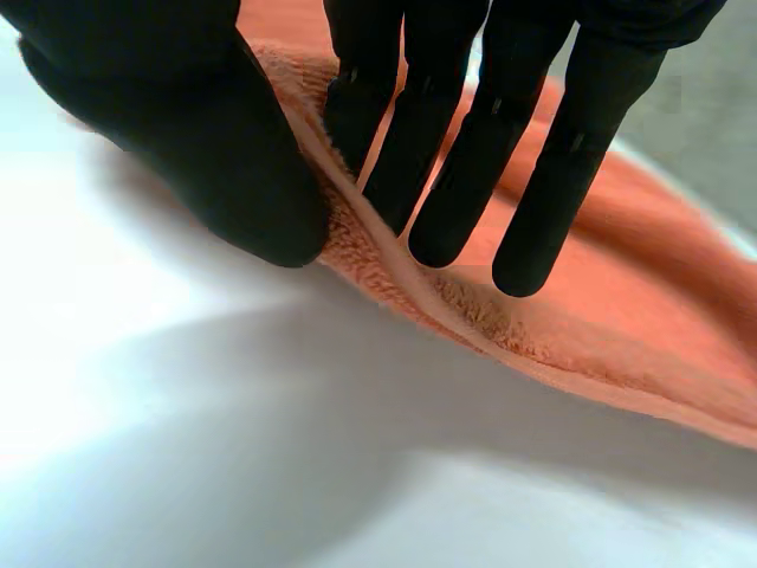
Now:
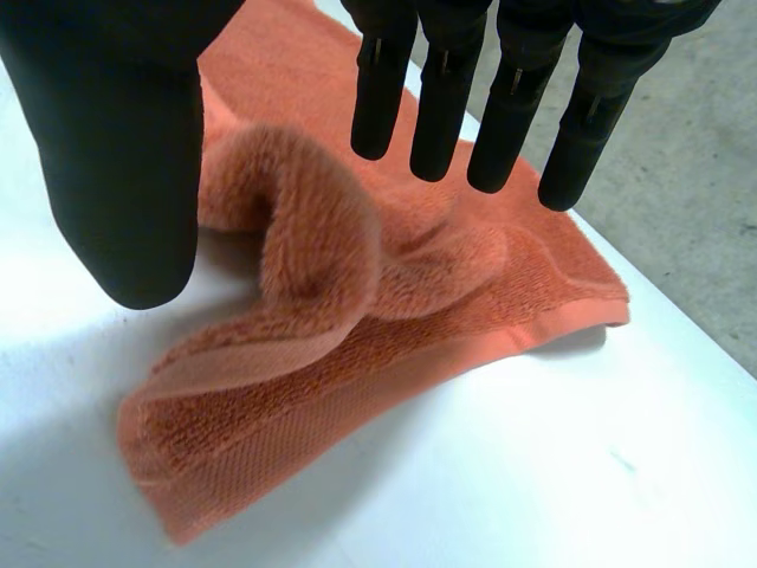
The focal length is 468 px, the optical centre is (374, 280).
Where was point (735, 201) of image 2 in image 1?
out of view
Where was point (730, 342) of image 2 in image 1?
out of view
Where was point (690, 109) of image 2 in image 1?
out of view
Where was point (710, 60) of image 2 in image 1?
out of view
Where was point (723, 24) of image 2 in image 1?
out of view
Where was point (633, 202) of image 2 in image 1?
out of view
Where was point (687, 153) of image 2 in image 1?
out of view
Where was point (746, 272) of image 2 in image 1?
out of view
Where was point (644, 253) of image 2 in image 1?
out of view
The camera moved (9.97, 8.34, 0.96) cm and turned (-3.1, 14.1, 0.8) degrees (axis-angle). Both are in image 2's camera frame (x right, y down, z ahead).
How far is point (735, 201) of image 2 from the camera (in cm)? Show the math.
In image 1: out of view, so can't triangulate
Depth ≈ 45.6 cm
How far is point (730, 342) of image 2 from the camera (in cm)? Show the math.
In image 1: out of view, so can't triangulate
Depth ≈ 47.7 cm
